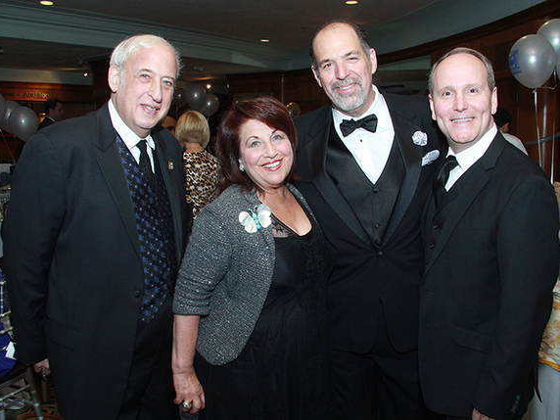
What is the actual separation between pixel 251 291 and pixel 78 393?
0.71m

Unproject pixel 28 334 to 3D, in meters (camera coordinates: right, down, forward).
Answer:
(-0.90, 0.45, 1.60)

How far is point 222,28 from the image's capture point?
8.43 metres

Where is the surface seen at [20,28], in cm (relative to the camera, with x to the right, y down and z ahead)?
(-423, -295, 721)

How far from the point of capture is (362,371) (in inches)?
77.6

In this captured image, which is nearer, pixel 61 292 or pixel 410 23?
pixel 61 292

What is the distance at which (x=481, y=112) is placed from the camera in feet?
4.99

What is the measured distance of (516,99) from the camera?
5891mm

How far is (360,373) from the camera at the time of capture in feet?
6.47

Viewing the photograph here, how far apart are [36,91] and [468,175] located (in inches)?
522

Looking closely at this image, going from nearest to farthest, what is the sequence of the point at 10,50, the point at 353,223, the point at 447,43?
1. the point at 353,223
2. the point at 447,43
3. the point at 10,50

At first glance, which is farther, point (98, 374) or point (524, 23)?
point (524, 23)

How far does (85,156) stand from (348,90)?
1114mm

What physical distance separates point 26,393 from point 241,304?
2316 mm

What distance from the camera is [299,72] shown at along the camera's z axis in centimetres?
1124

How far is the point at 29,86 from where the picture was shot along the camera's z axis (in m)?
12.0

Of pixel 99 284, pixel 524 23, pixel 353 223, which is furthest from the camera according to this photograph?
pixel 524 23

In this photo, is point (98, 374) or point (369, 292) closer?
point (98, 374)

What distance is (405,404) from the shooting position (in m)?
1.92

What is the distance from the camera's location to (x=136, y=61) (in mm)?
1653

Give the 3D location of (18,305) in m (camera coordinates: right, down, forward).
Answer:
(-0.92, 0.34, 1.56)

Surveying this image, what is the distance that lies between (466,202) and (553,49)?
3.31 m

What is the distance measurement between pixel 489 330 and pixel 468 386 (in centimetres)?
21
